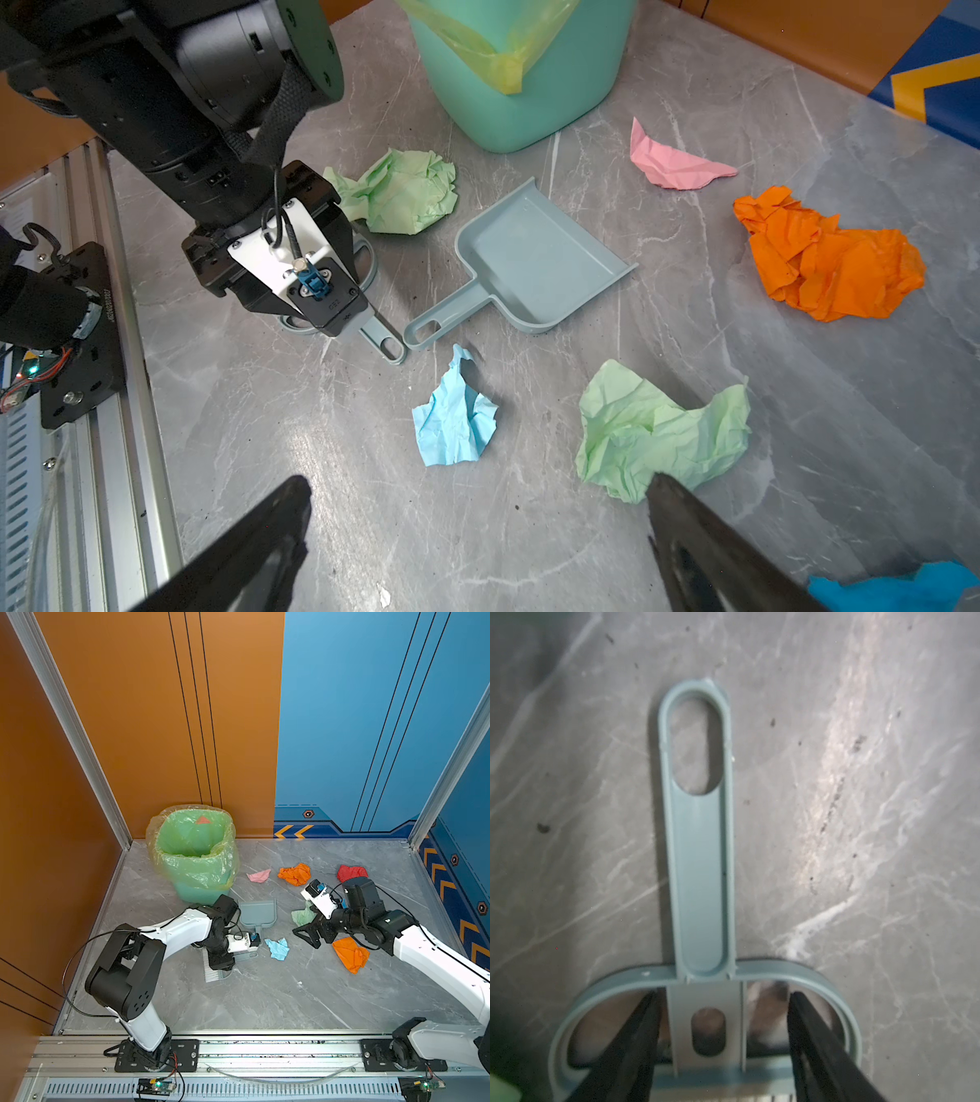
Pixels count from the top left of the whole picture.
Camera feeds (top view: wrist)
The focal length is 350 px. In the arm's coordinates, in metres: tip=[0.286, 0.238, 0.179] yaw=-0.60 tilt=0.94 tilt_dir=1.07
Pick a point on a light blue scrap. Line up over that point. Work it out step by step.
Light blue scrap: pixel (453, 419)
Spot straight below the gripper: (508, 484)
Offset right in the image ≈ -0.037 m
Offset up in the image ≈ 0.040 m
Image right, in the arm's axes = (cos(yaw), sin(yaw)) = (cos(-0.60), sin(-0.60)) = (0.825, -0.565)
Image up, in the arm's axes = (-sin(yaw), cos(yaw)) = (0.565, 0.825)
Move = offset right × image right + offset up × image up = -0.037 × (0.825, -0.565) + 0.040 × (0.565, 0.825) = (-0.008, 0.054) m
New position = tip + move = (0.286, 0.238) + (-0.008, 0.054) = (0.278, 0.292) m
Distance to move = √((-0.008)² + 0.054²) = 0.055 m
Lined up before moving (within 0.02 m)? 0.055 ≥ 0.02, so no
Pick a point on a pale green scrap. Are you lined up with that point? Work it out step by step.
Pale green scrap: pixel (662, 429)
Spot straight below the gripper: (508, 484)
Offset right in the image ≈ 0.097 m
Offset up in the image ≈ 0.026 m
Image right, in the arm's axes = (cos(yaw), sin(yaw)) = (cos(-0.60), sin(-0.60)) = (0.825, -0.565)
Image up, in the arm's axes = (-sin(yaw), cos(yaw)) = (0.565, 0.825)
Move = offset right × image right + offset up × image up = 0.097 × (0.825, -0.565) + 0.026 × (0.565, 0.825) = (0.095, -0.033) m
New position = tip + move = (0.286, 0.238) + (0.095, -0.033) = (0.381, 0.205) m
Distance to move = √(0.095² + (-0.033)²) = 0.101 m
Lined up (within 0.02 m)? 0.101 ≥ 0.02, so no
